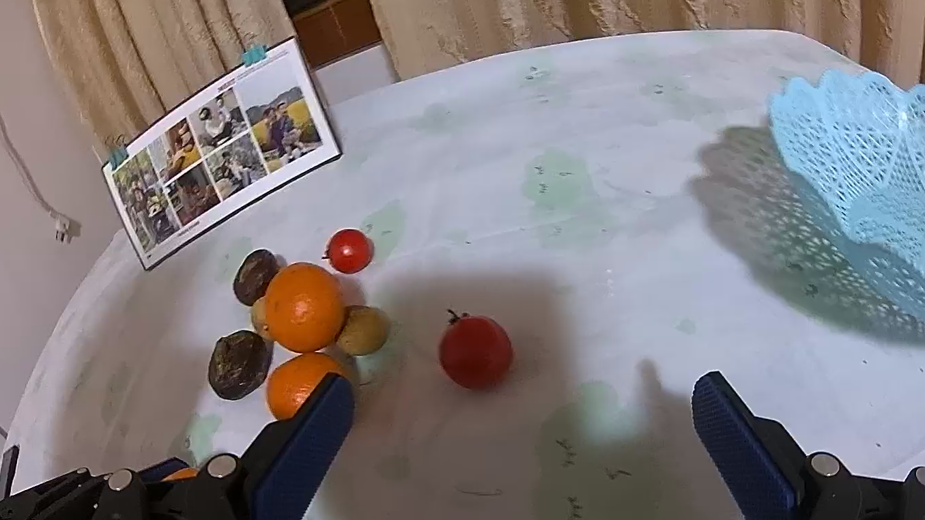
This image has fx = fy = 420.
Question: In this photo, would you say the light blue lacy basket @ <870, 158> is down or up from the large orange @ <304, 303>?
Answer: up

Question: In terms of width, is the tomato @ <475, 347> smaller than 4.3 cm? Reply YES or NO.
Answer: YES.

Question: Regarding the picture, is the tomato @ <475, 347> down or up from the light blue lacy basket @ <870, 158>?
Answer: down

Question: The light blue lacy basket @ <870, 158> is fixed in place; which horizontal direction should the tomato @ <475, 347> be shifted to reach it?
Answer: right

